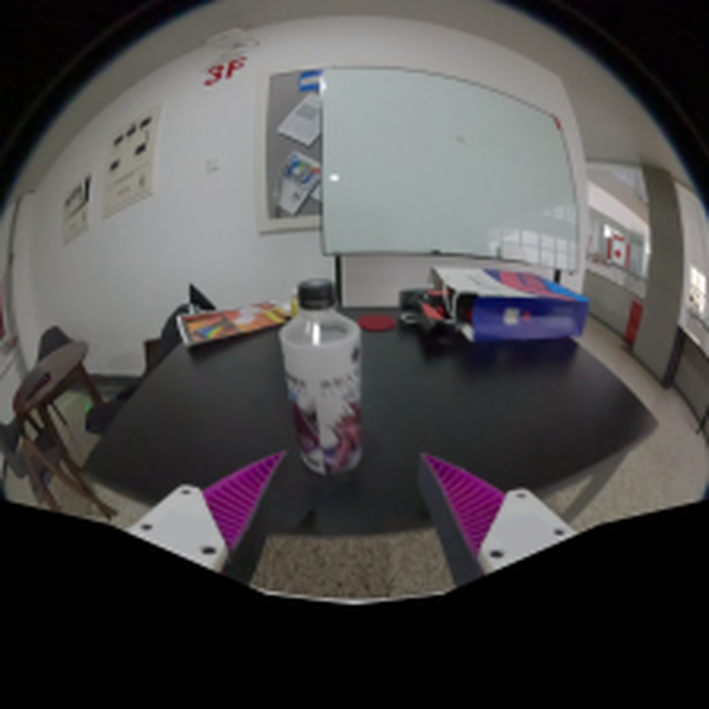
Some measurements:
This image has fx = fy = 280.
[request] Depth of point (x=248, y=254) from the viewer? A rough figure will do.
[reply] around 53 inches
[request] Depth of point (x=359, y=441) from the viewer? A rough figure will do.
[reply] around 11 inches
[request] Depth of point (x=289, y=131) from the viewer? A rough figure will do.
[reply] around 41 inches
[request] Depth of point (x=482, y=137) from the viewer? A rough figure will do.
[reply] around 30 inches
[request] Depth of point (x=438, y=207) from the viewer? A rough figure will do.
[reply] around 35 inches
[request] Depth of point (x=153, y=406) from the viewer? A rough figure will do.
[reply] around 14 inches
